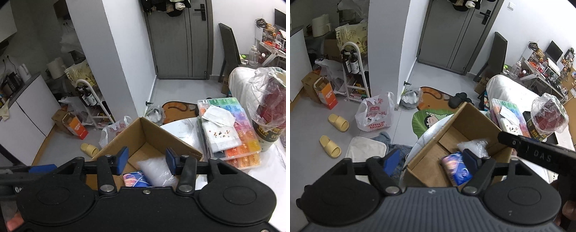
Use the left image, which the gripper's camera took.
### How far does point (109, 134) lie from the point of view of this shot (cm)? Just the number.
104.7

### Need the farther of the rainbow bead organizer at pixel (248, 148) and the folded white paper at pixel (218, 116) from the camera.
folded white paper

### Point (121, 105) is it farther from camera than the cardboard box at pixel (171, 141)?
yes

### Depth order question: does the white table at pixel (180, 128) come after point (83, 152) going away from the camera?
no

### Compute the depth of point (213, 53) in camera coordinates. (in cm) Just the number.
140.4

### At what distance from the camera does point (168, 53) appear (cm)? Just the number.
158.0

